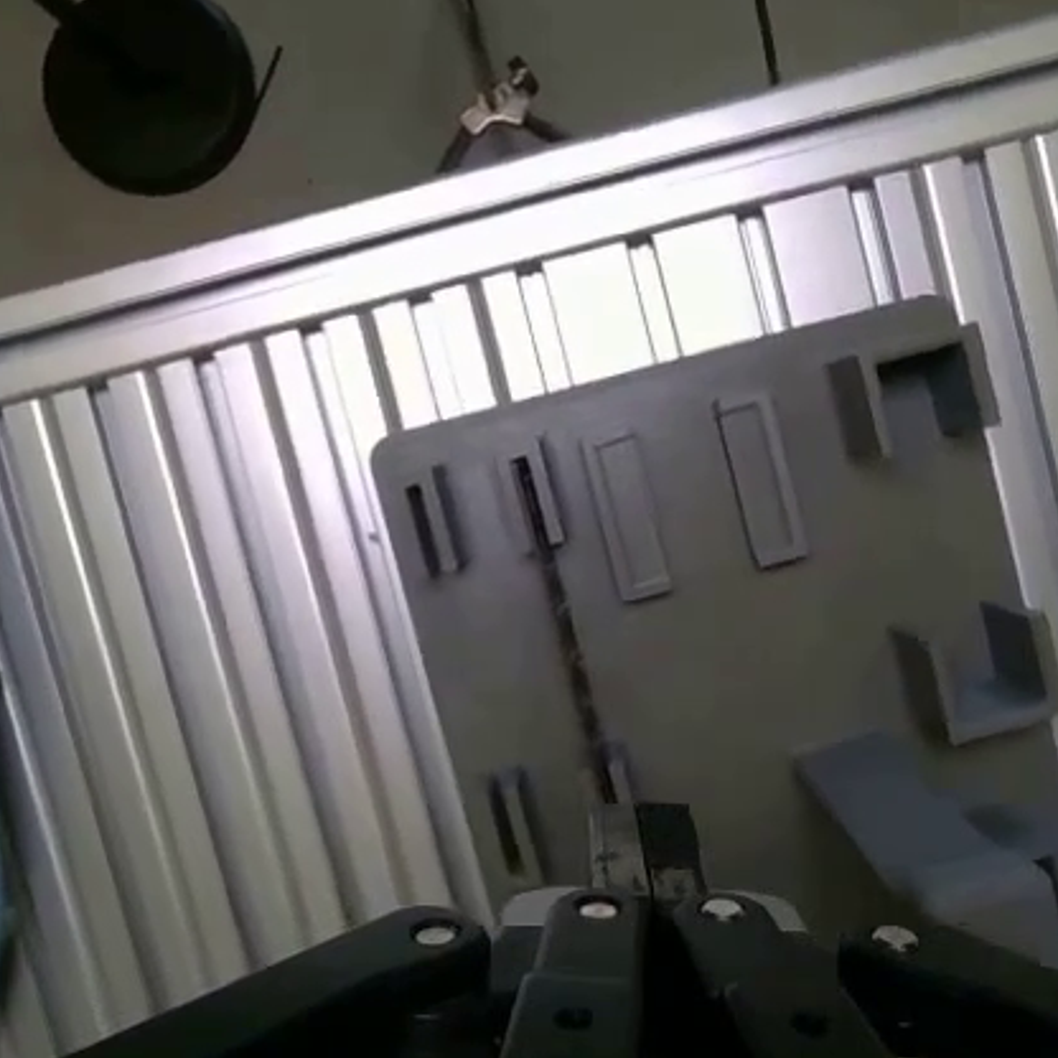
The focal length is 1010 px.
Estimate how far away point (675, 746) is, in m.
0.350
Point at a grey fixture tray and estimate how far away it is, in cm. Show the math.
Position in the image: (759, 530)
Opposite edges: (456, 760), (1036, 615)
Size in the image = √((1036 − 456)² + (760 − 615)²) = 598 px
Physical size ≈ 19.7 cm
Distance from the camera = focal length × physical size / size in the image = 1010 × 19.7 / 598 = 33.3 cm
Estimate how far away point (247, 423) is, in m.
0.353
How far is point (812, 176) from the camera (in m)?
0.345
